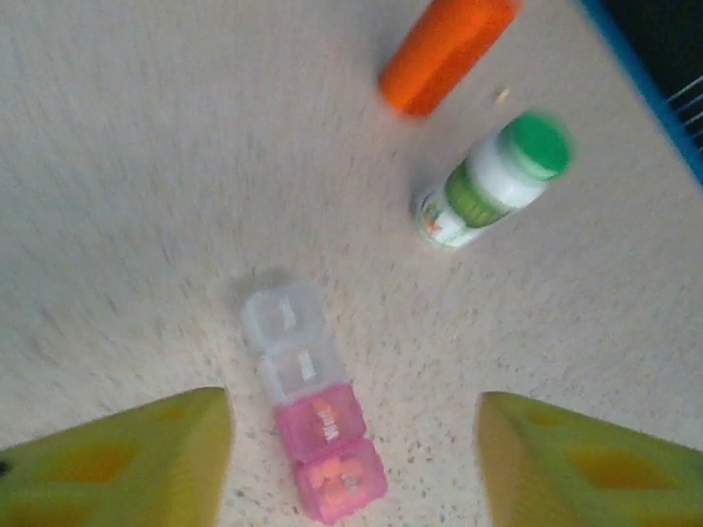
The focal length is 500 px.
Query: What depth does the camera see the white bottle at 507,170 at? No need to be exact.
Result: 27 centimetres from the camera.
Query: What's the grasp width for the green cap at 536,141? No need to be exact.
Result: roughly 4 centimetres
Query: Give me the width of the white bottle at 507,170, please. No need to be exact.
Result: About 4 centimetres, judging by the image.
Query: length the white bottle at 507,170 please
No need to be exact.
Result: Maybe 11 centimetres.
